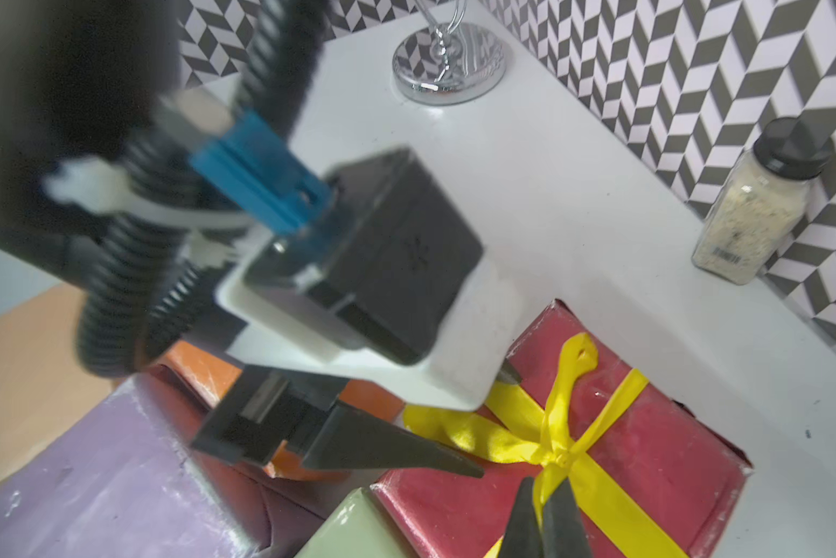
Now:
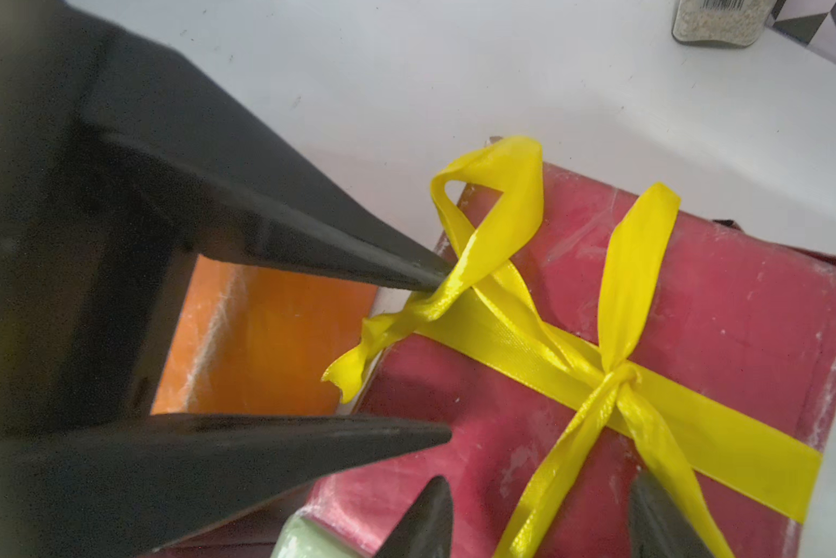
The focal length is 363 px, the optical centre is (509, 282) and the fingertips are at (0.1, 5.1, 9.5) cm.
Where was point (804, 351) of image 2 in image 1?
[705, 500]
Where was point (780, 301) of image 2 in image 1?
[691, 463]
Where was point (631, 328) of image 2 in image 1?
[595, 437]
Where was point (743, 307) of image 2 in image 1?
[675, 458]
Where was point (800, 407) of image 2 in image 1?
[694, 535]
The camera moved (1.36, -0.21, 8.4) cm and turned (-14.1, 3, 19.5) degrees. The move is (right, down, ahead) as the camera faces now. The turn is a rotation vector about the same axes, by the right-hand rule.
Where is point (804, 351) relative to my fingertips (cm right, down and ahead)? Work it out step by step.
In image 1: (705, 500)
Lens distortion: small
With the camera's turn undone = (705, 500) rotated by (14.1, -3, -19.5) degrees = (707, 326)
Disparity in x = 707 - 804 = -97 px
Pixels from centre = 707 - 509 = 198 px
Depth = (focal length * move right - pixels from centre * move ahead) / disparity = (363 * 1.36 - 198 * 8.4) / (-97) = (493.68 - 1663.2) / (-97) = -1169.52 / (-97) = 12.1 cm
Right of the camera: about 9.8 cm
Down from the camera: about 2.1 cm
Offset = (right, down, depth) - fingertips = (9.8, 2.1, 12.1) - (0.1, 5.1, 9.5) = (9.7, -3.0, 2.6) cm
Is that point where the fingertips would close? no
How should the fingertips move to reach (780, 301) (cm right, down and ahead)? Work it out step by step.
In image 1: (691, 463)
Lens distortion: small
With the camera's turn undone = (691, 463) rotated by (14.1, -3, -19.5) degrees = (688, 301)
Disparity in x = 688 - 780 = -92 px
Pixels from centre = 688 - 509 = 179 px
Depth = (focal length * move right - pixels from centre * move ahead) / disparity = (363 * 1.36 - 179 * 8.4) / (-92) = (493.68 - 1503.6) / (-92) = -1009.92 / (-92) = 11.0 cm
Right of the camera = (x - centre x) * depth / focal length = (780 - 509) * 11.0 / 363 = 8.2 cm
Down from the camera = (y - centre y) * depth / focal length = (301 - 282) * 11.0 / 363 = 0.6 cm
Offset = (right, down, depth) - fingertips = (8.2, 0.6, 11.0) - (0.1, 5.1, 9.5) = (8.1, -4.5, 1.5) cm
Is that point where the fingertips would close? no
